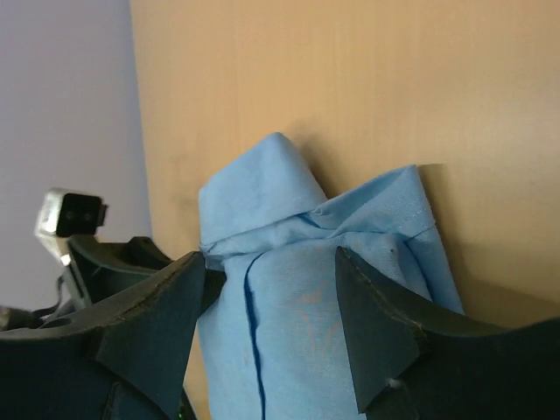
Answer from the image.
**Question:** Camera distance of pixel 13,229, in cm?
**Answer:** 64.6 cm.

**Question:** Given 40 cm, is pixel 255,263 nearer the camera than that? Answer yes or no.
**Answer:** Yes.

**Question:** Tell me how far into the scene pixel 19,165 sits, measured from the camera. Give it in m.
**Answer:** 0.635 m.

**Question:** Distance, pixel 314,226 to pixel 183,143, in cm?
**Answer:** 28.9 cm.

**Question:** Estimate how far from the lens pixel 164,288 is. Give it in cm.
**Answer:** 9.9 cm.

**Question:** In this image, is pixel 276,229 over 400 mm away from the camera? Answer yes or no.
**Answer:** No.

